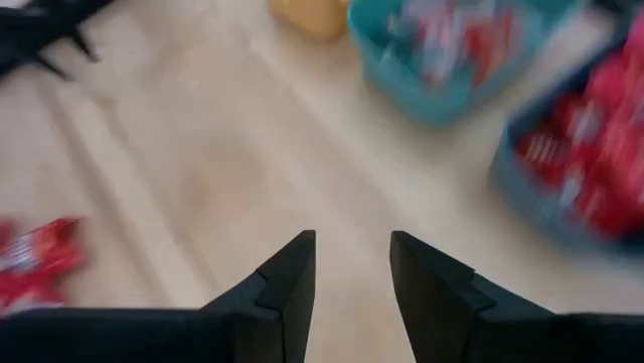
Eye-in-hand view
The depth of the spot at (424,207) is 31.4 centimetres.
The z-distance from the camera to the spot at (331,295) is 30.2 centimetres.
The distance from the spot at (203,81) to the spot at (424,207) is 29.8 centimetres.
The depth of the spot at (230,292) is 6.4 centimetres.
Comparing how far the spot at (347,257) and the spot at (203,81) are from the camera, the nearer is the spot at (347,257).
